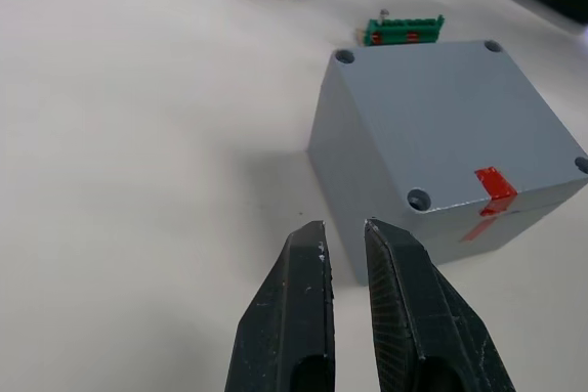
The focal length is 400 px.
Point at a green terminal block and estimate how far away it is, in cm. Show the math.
Position in the image: (382, 32)
Endpoints: (367, 28), (441, 28)
Size in pixels = 441 − 367 = 74 px
True size ≈ 4.4 cm
Depth = focal length × true size / size in pixels = 400 × 4.4 / 74 = 23.8 cm
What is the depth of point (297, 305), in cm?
6.5
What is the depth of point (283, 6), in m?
0.249
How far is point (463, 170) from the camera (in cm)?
13.2
